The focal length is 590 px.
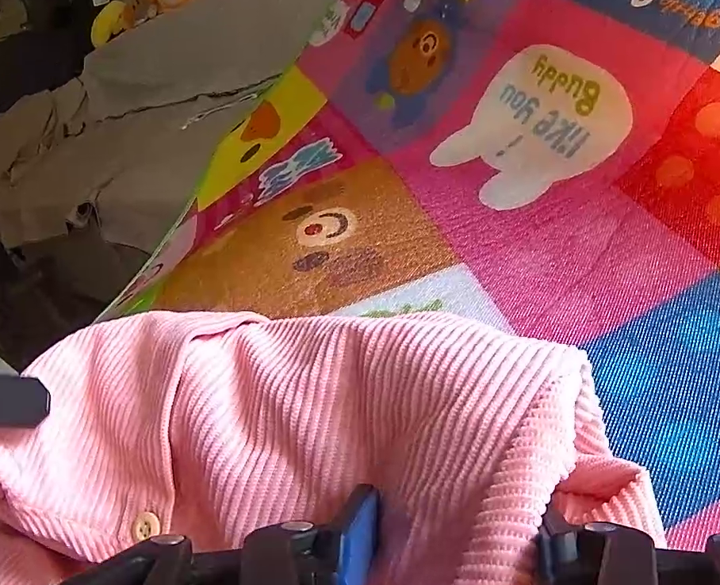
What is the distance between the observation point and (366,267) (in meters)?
0.349

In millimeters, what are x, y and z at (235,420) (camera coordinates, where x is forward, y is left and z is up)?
(157, 35, -34)

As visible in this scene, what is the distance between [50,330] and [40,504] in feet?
5.472

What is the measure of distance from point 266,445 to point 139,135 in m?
1.436

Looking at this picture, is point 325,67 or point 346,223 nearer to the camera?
point 346,223

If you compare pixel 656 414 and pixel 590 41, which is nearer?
pixel 656 414

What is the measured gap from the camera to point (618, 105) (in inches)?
13.08

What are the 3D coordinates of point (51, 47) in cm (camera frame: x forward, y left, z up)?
(215.9, 135.5, 107.6)

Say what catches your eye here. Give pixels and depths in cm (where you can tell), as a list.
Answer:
- pink ribbed garment (299, 411): 14.9 cm
- pale button (146, 524)
- patchwork play mat (719, 269): 23.5 cm

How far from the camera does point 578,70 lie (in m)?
0.365

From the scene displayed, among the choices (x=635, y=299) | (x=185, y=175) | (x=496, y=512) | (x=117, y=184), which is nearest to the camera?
(x=496, y=512)

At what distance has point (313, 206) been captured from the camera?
43.4 cm

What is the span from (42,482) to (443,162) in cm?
34.8

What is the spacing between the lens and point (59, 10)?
2.251 m

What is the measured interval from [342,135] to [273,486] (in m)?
0.484

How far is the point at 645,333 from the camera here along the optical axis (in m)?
0.232

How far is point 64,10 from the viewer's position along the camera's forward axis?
88.07 inches

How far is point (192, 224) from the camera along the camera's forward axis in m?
0.648
